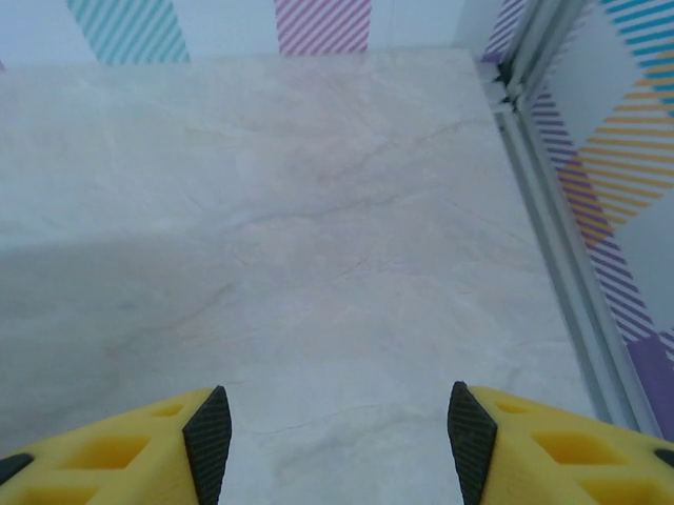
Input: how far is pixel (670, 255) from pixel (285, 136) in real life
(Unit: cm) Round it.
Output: 31 cm
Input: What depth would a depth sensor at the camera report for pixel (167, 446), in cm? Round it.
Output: 6 cm
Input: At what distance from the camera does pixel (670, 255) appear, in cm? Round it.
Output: 29 cm
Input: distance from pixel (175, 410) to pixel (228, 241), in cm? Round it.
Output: 25 cm
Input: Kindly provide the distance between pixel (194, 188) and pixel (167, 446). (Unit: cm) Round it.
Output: 30 cm
